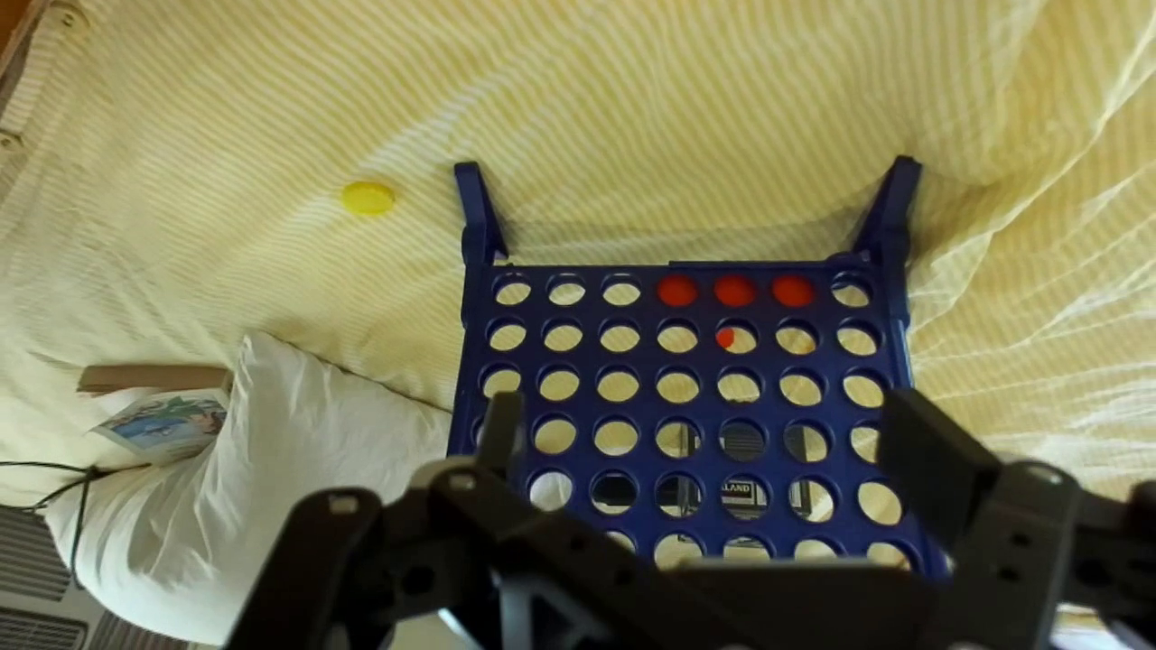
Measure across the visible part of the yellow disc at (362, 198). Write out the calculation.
True size: about 3.7 cm
Opposite edges: (339, 198), (396, 198)
Size in pixels = 396 - 339 = 57 px
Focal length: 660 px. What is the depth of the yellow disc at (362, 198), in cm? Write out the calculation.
Distance from the camera = focal length * true size / size in pixels = 660 * 3.7 / 57 = 42.8 cm
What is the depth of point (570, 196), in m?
0.420
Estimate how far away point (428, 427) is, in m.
0.655
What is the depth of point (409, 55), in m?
0.341
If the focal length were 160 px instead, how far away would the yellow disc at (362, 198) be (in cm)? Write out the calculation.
Distance from the camera = focal length * true size / size in pixels = 160 * 3.7 / 57 = 10.4 cm
